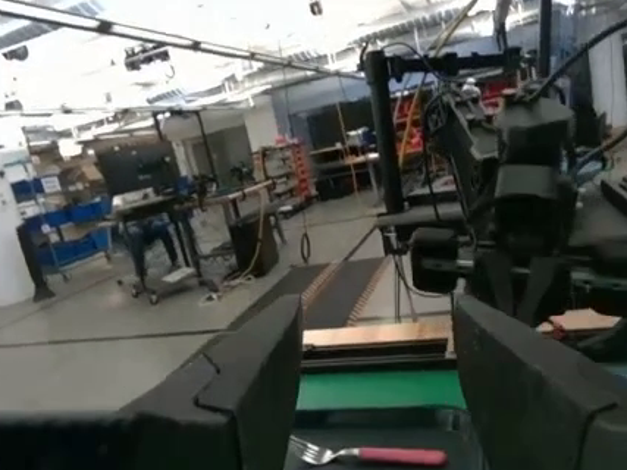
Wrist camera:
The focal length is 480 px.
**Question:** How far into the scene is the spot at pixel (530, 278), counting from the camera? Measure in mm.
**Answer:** 367 mm.

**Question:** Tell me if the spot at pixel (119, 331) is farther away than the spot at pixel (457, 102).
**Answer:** Yes.

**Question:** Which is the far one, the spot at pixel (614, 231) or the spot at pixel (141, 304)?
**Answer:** The spot at pixel (141, 304).

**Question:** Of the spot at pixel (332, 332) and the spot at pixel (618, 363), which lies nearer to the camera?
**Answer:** The spot at pixel (618, 363).

